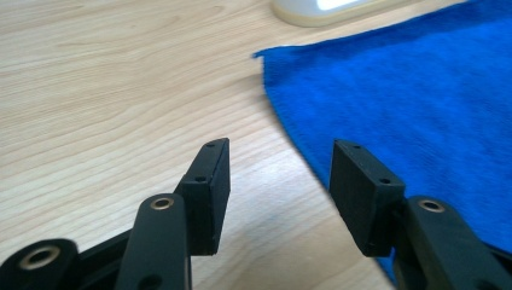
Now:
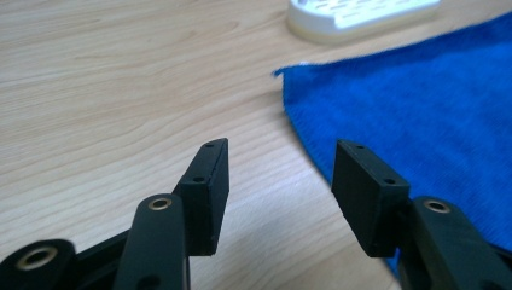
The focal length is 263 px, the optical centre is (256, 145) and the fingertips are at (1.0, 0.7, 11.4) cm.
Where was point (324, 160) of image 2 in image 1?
[303, 140]
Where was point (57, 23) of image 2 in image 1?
[39, 10]
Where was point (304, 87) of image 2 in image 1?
[286, 69]
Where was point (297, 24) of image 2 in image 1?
[281, 7]
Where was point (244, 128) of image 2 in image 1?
[226, 111]
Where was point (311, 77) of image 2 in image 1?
[293, 59]
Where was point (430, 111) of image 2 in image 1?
[410, 91]
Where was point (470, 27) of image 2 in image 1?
[455, 5]
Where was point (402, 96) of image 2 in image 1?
[383, 76]
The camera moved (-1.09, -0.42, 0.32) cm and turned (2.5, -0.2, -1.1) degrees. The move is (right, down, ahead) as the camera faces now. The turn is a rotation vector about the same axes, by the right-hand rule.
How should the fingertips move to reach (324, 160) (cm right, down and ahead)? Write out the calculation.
Same point in image 1: (303, 140)
Lens distortion: small
With the camera's turn undone = (303, 140) rotated by (-2.5, 0.2, 1.1) degrees = (304, 152)
Parallax in x = 304 - 324 = -20 px
Pixels from centre = 304 - 256 = 48 px
Depth = (focal length · move right - pixels from centre · move ahead) / parallax = (263 · (-1.09) - 48 · 0.32) / (-20) = (-286.67 - 15.36) / (-20) = -302.03 / (-20) = 15.1 cm
Right of the camera = (x - centre x) · depth / focal length = (324 - 256) · 15.1 / 263 = 3.9 cm
Down from the camera = (y - centre y) · depth / focal length = (160 - 145) · 15.1 / 263 = 0.9 cm
From the fingertips = (right, down, depth) - fingertips = (3.9, 0.9, 15.1) - (1.0, 0.7, 11.4) = (2.9, 0.2, 3.7) cm
Between the fingers? no
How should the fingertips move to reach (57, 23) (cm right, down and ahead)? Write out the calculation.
Same point in image 1: (39, 10)
Lens distortion: small
With the camera's turn undone = (39, 10) rotated by (-2.5, 0.2, 1.1) degrees = (48, 21)
Parallax in x = 48 - 57 = -9 px, too small to triangulate
Depth by eye ≈ 24.3 cm
Right of the camera ≈ -18.6 cm
Down from the camera ≈ -11.4 cm
From the fingertips = (right, down, depth) - fingertips = (-18.6, -11.4, 24.3) - (1.0, 0.7, 11.4) = (-19.6, -12.1, 12.9) cm
Between the fingers? no
